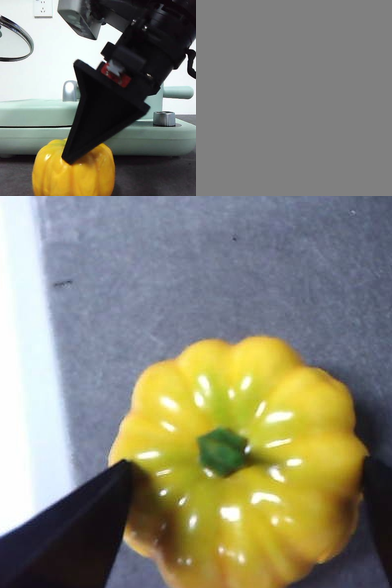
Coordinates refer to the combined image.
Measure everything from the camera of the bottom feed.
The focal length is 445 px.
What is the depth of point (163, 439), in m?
0.120
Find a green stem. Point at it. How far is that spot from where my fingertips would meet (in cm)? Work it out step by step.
Where the fingertips would meet: pixel (248, 474), depth ≈ 12.3 cm
Green stem: pixel (223, 450), depth ≈ 11.1 cm
Forward = object depth - fingertip depth = 11.1 - 12.3 = -1.2 cm
Right of the fingertips ≈ -0.7 cm
Down from the fingertips ≈ -0.9 cm
Distance = sqrt(forward^2 + right^2 + down^2) = sqrt((-1.2)^2 + (-0.7)^2 + (-0.9)^2) = 1.7 cm
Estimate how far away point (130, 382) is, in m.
0.180
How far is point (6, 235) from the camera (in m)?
0.201
